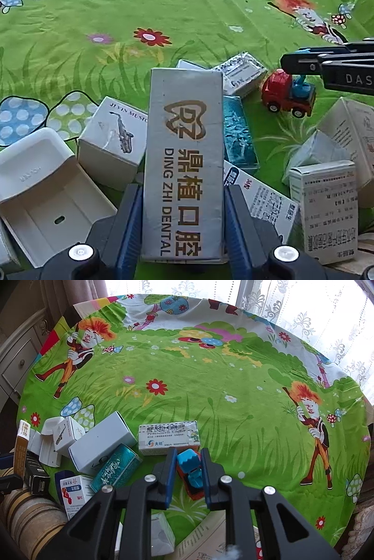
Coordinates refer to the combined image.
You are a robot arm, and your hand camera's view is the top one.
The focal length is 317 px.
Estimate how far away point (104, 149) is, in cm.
18.2
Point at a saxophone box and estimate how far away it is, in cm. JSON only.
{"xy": [112, 140], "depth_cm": 18.7}
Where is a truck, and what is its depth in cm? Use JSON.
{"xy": [289, 93], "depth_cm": 28.3}
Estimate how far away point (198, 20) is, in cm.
39.1
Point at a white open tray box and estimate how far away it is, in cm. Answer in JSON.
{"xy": [43, 196], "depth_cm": 18.4}
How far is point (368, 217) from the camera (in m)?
0.257
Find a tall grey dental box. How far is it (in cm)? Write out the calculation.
Location: (183, 144)
Endpoints: (145, 166), (222, 166)
Apparent span = 222 - 145 = 77 px
Real span ≈ 2.9 cm
Depth = focal length * real span / apparent span = 317 * 2.9 / 77 = 11.9 cm
